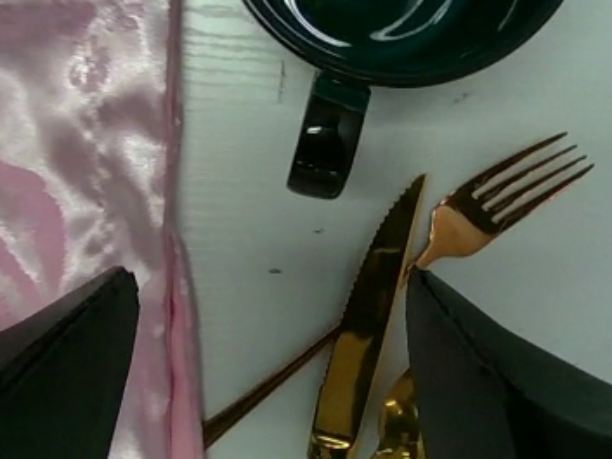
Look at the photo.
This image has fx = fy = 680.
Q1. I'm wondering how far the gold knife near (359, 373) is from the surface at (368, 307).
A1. Around 1.0 inches

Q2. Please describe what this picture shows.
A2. A gripper is over a white surface with a dark mug, gold cutlery including a knife and fork, and a shiny pink cloth on the left.

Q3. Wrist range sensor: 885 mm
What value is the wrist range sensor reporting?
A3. 885 mm

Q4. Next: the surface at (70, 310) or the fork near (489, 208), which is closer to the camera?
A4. The surface at (70, 310)

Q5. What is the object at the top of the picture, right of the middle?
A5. It is a dark, glossy mug with a handle.

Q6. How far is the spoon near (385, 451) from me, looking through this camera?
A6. Around 10.5 inches

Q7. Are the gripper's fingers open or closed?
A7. The gripper's fingers are open, with a wide gap between them.

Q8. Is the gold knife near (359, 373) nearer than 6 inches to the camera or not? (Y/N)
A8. N

